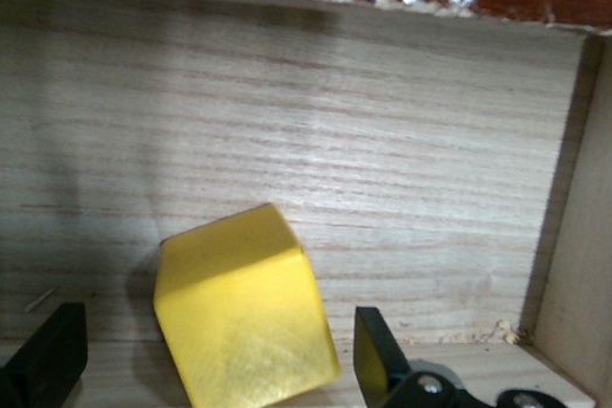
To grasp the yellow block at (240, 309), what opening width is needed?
4.8 cm

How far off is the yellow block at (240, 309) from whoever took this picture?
14.0 cm

